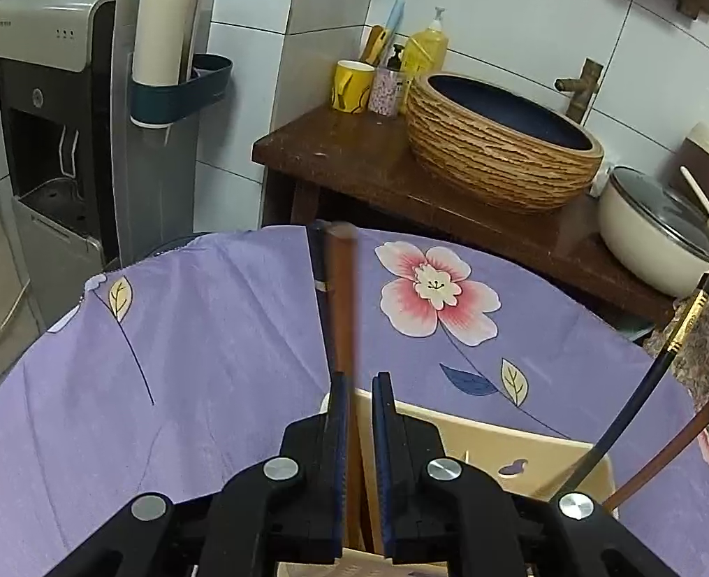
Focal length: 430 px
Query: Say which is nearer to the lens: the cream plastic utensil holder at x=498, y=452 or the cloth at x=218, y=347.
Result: The cream plastic utensil holder.
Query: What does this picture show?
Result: A black two-fingered gripper is over a cream container of long, thin utensils on a purple floral tablecloth, with a wooden counter, a basin and a water dispenser behind it.
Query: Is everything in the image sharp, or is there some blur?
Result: Mostly clear, with some blur near the gripper
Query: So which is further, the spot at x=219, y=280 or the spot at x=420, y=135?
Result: The spot at x=420, y=135.
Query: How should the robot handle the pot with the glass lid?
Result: Gently, keeping it level
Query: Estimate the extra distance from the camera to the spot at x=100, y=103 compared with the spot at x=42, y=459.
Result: Approx. 266 mm.
